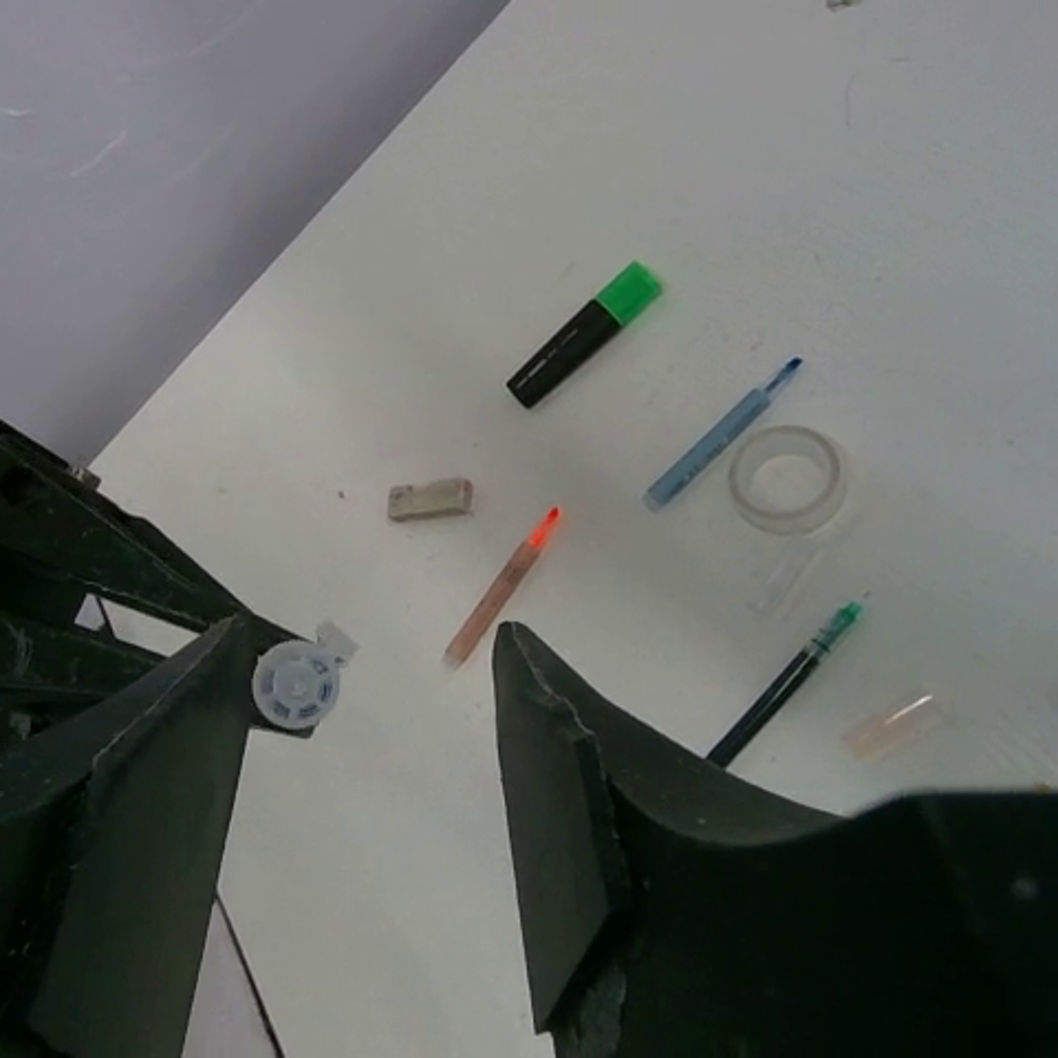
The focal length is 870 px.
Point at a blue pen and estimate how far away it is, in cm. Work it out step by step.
Position in the image: (754, 402)
Endpoints: (650, 506), (799, 357)
Size in pixels = √((799 − 650)² + (506 − 357)²) = 211 px
True size ≈ 10.7 cm
Distance = focal length × true size / size in pixels = 870 × 10.7 / 211 = 44.1 cm
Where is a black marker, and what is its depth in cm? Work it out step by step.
Position in the image: (627, 296)
Endpoints: (518, 399), (651, 274)
Size in pixels = √((651 − 518)² + (399 − 274)²) = 183 px
True size ≈ 10.5 cm
Distance = focal length × true size / size in pixels = 870 × 10.5 / 183 = 49.9 cm
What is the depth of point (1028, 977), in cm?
3.0
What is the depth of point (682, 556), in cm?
44.1
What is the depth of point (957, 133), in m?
0.445
